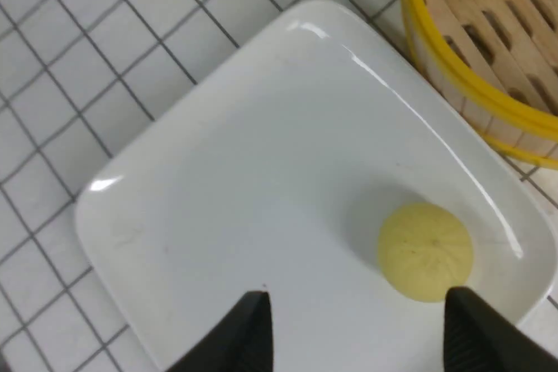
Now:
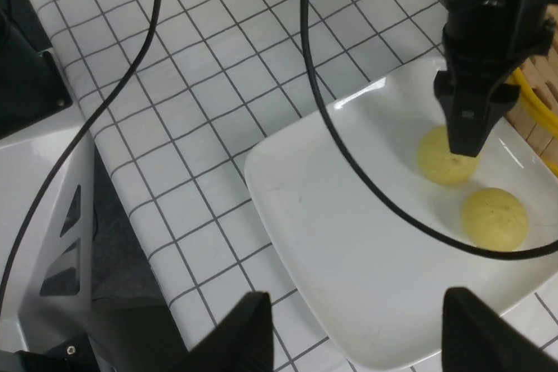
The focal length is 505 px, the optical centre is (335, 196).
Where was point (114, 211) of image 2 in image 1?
hidden
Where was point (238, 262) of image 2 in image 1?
[104, 346]
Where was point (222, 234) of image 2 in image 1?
[78, 310]
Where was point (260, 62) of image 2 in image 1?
[90, 46]
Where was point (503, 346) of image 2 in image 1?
on the gripper
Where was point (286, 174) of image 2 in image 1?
[142, 215]
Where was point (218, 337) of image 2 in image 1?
on the gripper
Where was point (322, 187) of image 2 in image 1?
[191, 227]
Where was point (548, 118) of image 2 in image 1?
[481, 92]
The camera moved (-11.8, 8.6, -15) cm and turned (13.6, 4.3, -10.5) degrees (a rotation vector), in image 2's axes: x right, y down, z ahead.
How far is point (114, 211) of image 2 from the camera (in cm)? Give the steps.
Match in image 1: hidden, so can't triangulate
Estimated depth ≈ 127.2 cm
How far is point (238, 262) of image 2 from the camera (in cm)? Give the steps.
Match in image 1: (104, 346)
Lens distortion: small
Corrected for the turn = (104, 346) rotated by (-13.6, -4.3, 10.5) degrees = (-9, 441)
Parallax in x = -9 - 238 = -247 px
Pixels from centre = -9 - 335 = -344 px
Depth = (focal length * move right - pixels from centre * move ahead) / parallax = (505 * (-11.8) - (-344) * (-15)) / (-247) = (-5959 - 5160) / (-247) = -11119 / (-247) = 45.0 cm
